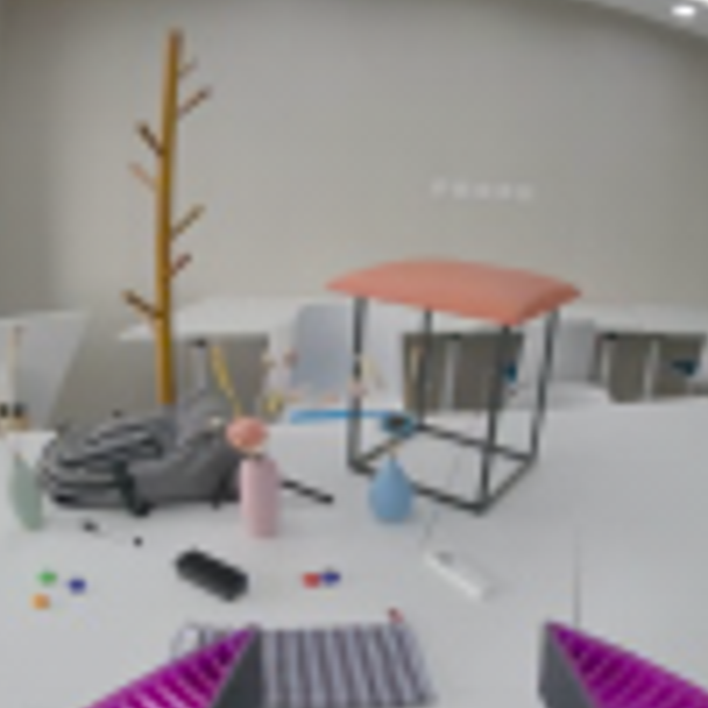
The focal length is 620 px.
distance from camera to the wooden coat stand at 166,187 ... 1.61 m
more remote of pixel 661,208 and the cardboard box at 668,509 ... Not found
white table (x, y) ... 676,534
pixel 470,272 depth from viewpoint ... 1.29 m
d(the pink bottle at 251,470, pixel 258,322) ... 1.79 m
